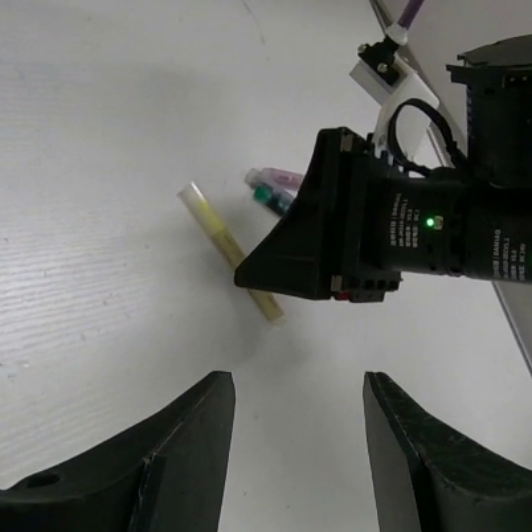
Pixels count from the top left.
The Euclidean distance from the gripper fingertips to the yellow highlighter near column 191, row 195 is 255 millimeters.
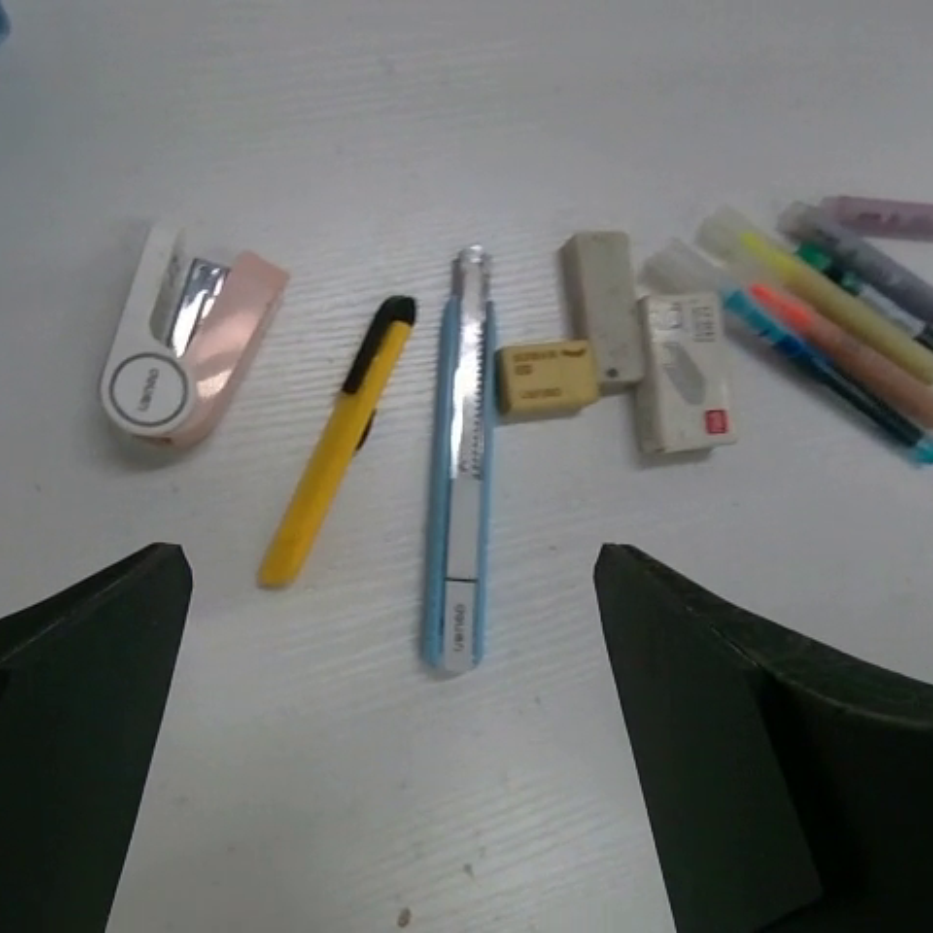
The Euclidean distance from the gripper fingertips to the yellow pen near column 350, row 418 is 97 millimeters.
